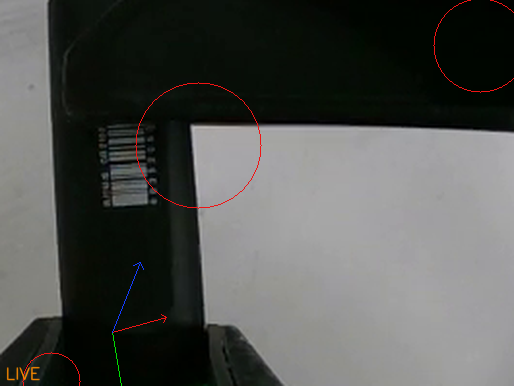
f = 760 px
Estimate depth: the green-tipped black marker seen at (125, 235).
13 cm

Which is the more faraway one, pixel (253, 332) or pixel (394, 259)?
pixel (394, 259)

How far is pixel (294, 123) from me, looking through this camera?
13 cm

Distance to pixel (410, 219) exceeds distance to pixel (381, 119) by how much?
27 cm

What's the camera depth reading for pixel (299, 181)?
34 cm

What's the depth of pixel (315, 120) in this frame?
13 cm

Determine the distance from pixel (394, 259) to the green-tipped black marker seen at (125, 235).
27 cm

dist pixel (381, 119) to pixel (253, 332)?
19 cm

